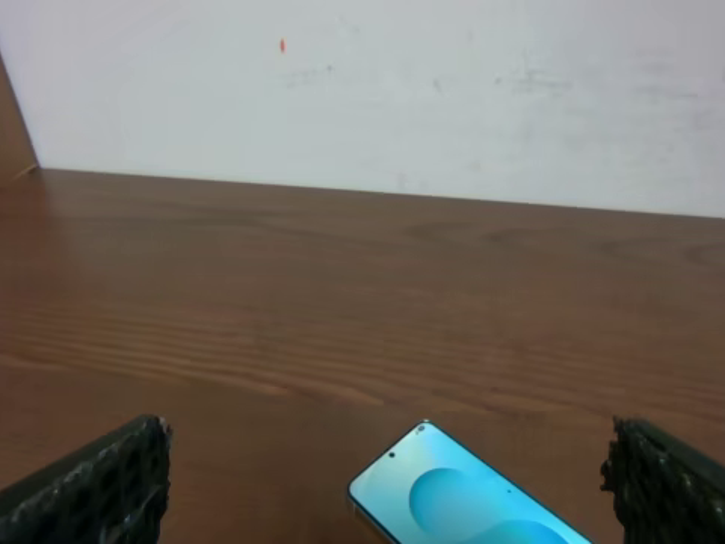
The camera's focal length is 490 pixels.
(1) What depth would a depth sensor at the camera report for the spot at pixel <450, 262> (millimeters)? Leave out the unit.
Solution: 478
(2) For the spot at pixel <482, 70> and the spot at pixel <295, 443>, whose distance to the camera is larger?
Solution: spot at pixel <482, 70>
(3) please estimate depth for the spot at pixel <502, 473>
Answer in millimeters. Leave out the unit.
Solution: 276
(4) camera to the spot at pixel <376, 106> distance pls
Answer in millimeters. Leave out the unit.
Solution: 569
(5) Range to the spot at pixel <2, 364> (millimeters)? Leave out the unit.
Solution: 355
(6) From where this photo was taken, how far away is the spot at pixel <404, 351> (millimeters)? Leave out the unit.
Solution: 366
